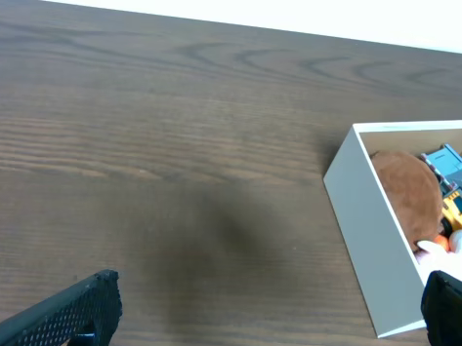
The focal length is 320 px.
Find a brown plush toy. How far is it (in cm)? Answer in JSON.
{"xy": [406, 176], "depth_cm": 31.8}
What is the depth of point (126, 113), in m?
0.411
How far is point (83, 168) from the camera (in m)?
0.356
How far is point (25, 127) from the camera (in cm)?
37.4
